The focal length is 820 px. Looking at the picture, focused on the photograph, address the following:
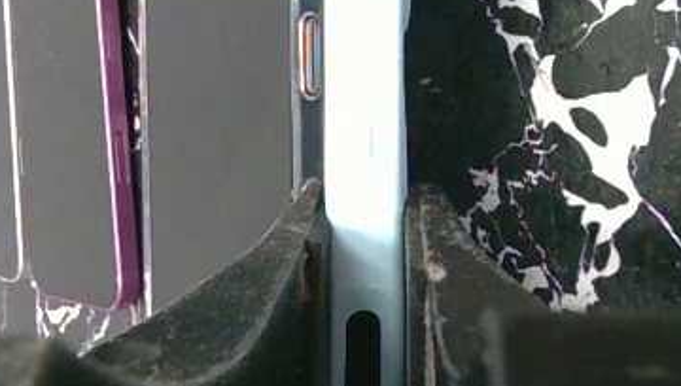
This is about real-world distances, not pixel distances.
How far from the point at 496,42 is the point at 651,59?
3.6cm

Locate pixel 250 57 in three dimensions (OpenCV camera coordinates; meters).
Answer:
(-0.023, -0.036, 0.215)

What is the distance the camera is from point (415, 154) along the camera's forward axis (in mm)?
190

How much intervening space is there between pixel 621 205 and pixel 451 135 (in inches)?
1.71

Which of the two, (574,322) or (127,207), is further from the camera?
(127,207)

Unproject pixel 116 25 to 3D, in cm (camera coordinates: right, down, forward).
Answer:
(-7.4, -5.6, 27.7)

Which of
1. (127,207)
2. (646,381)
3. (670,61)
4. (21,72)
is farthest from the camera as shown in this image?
(21,72)

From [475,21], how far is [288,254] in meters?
0.088

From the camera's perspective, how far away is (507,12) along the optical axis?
0.549 ft

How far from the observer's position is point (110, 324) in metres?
0.307

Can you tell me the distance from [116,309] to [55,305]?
59 millimetres

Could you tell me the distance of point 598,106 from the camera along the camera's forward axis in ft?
0.507

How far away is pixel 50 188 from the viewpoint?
0.314 m

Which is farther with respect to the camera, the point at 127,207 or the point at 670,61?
the point at 127,207

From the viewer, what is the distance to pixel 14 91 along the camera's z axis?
327 millimetres

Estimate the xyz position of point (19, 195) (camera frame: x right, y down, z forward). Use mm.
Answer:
(-124, 0, 333)

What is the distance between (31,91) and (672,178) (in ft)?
0.814

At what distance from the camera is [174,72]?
243 mm

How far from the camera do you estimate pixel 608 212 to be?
15.6 centimetres

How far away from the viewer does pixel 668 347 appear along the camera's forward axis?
0.034 meters

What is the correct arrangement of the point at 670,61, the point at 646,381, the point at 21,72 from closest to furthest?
the point at 646,381, the point at 670,61, the point at 21,72

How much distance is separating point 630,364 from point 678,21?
4.88 inches
